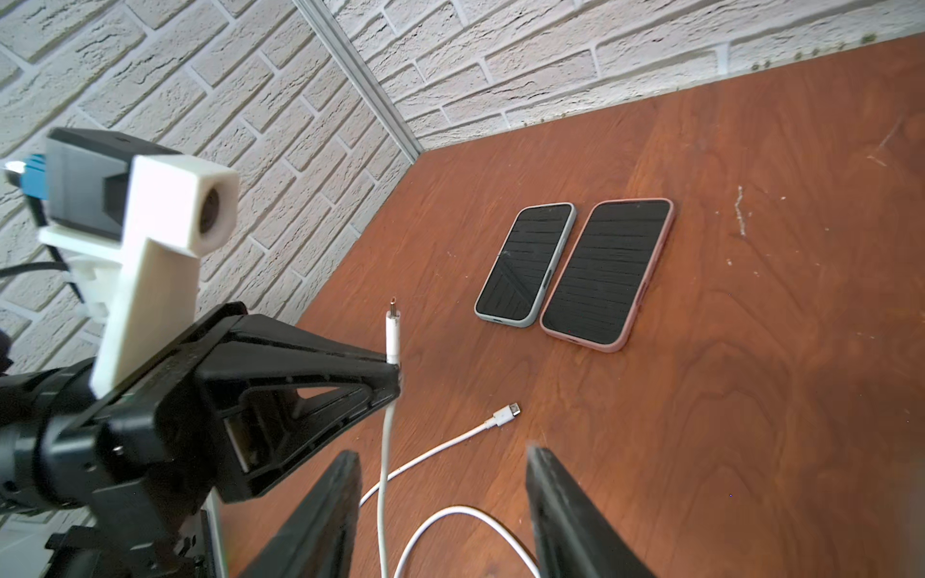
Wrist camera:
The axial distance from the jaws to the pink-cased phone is 15 cm.
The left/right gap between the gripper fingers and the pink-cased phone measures 13 cm right.
